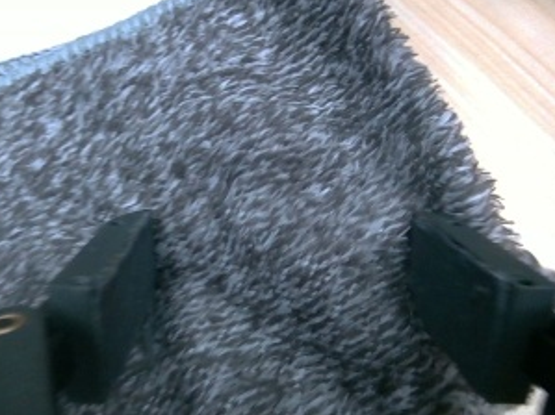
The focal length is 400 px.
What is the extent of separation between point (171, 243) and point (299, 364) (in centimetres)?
3.8

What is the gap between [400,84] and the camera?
0.309ft

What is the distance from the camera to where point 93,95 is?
0.116 m

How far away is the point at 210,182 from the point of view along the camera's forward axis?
0.105m

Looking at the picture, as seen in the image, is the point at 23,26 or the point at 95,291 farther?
the point at 23,26

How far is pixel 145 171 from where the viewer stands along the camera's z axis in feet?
0.348

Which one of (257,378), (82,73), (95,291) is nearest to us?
(95,291)

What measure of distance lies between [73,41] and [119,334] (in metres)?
0.101

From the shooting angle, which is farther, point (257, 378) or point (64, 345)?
point (257, 378)

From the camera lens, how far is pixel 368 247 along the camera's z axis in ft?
0.298

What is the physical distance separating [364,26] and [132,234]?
72 mm

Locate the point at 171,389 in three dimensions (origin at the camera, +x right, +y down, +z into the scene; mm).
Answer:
(-22, 38, 81)

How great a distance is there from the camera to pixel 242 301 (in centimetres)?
8.7

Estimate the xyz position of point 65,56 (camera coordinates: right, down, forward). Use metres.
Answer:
(-0.067, -0.048, 0.122)

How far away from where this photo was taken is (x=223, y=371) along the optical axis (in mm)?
81

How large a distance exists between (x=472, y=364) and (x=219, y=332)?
0.154 ft

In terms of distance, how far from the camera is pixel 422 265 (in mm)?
85

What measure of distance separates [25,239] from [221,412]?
0.065 metres

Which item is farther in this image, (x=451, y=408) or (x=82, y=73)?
(x=82, y=73)

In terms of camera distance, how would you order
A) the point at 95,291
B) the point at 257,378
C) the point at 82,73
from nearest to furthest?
the point at 95,291 → the point at 257,378 → the point at 82,73

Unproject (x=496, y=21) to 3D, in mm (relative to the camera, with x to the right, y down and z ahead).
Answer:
(78, -67, 151)

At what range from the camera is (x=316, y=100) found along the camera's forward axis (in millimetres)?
102

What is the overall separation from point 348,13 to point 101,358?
0.092 meters
